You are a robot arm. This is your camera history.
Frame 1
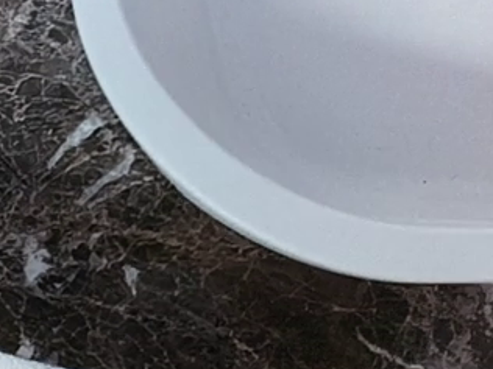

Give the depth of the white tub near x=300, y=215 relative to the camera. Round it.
8cm

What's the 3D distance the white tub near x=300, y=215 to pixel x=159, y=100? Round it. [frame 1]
3cm

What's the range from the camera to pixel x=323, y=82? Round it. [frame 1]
17cm

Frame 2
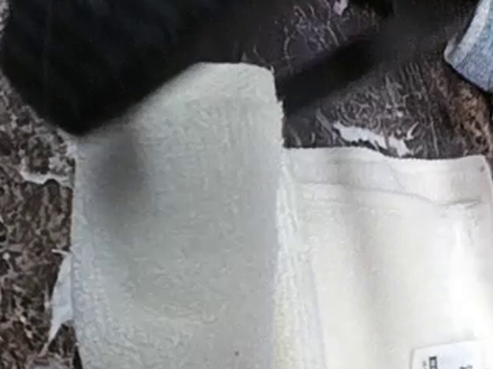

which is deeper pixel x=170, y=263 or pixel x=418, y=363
pixel x=418, y=363

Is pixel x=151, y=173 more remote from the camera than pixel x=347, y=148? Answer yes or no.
no

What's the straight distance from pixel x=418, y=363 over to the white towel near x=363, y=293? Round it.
3cm

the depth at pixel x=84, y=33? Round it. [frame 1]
8cm

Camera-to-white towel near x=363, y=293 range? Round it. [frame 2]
15cm

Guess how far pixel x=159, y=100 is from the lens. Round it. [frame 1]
8cm

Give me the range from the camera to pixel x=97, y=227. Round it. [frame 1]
16cm

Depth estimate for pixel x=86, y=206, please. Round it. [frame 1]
16cm

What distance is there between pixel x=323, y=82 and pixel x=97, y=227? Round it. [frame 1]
8cm

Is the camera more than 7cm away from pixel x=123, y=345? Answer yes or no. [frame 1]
yes

